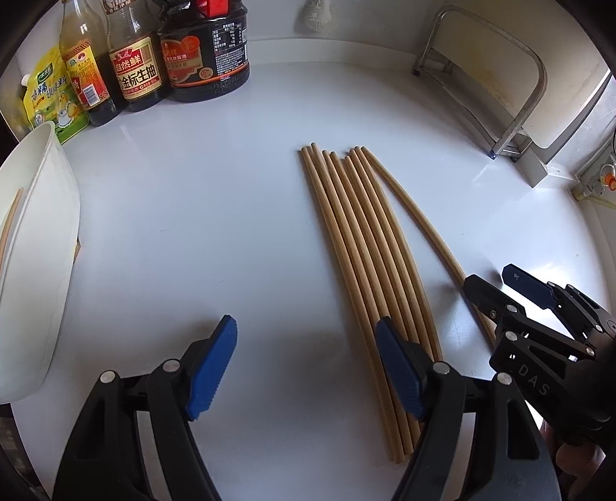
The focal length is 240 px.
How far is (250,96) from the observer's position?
218 millimetres

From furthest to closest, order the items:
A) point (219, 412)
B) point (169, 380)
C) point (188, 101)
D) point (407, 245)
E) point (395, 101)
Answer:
point (395, 101)
point (188, 101)
point (407, 245)
point (219, 412)
point (169, 380)

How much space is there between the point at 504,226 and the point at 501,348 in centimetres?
16.8

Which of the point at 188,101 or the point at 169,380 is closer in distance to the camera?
the point at 169,380

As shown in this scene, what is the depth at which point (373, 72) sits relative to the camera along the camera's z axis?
0.28 m

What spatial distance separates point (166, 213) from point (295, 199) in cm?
9.6

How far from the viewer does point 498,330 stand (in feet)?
0.31

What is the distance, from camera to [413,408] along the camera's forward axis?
6.3 centimetres

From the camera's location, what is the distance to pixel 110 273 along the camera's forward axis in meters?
0.13

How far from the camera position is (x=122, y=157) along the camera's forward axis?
173 mm

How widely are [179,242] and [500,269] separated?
10.14 inches

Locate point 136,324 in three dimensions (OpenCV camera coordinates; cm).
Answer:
(-10.9, 4.6, 11.7)

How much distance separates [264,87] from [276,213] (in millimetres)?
183

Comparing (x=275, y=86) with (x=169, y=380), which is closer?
(x=169, y=380)

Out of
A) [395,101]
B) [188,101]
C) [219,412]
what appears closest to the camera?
[219,412]

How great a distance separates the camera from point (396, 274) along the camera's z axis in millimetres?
143

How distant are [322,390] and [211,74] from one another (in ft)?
0.97

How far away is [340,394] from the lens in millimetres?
115

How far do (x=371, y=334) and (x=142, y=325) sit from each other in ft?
0.46

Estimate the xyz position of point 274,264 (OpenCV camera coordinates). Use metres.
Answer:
(-0.020, 0.008, 0.143)

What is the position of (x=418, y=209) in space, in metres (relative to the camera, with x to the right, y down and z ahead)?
(0.086, -0.032, 0.169)

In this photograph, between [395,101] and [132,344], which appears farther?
[395,101]

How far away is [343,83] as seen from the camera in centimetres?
24.8
